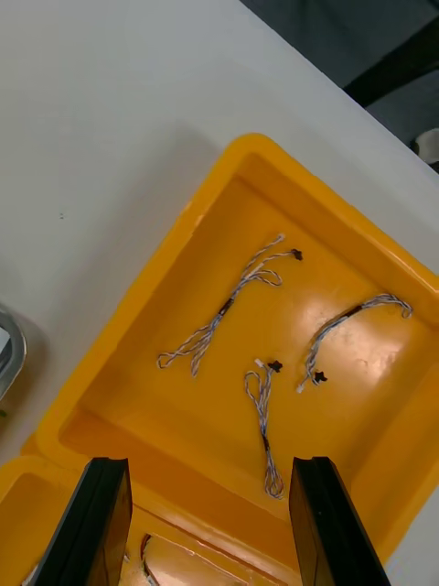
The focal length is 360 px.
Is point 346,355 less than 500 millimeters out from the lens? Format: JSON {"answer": true}
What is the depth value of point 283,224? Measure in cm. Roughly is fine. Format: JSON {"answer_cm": 36}
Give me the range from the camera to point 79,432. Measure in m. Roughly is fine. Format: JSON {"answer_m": 0.31}
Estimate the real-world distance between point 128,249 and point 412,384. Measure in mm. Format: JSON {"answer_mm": 339}
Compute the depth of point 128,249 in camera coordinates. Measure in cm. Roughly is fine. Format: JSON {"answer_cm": 34}
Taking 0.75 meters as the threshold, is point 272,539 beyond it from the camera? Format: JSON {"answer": false}
